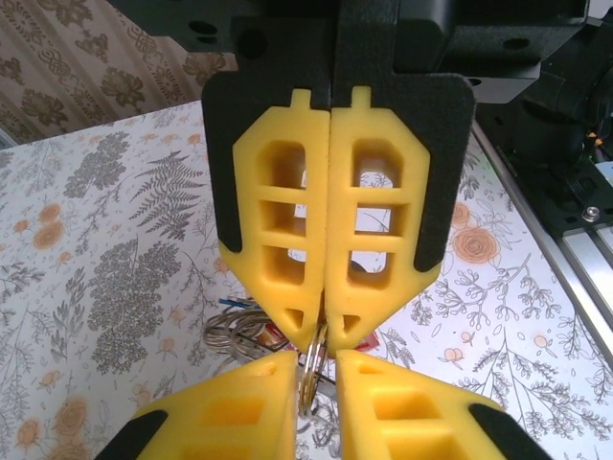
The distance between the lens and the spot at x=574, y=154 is 0.355 meters.
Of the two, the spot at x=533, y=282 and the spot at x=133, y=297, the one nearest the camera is the spot at x=533, y=282.
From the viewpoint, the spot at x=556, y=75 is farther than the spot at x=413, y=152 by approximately 0.212 meters.
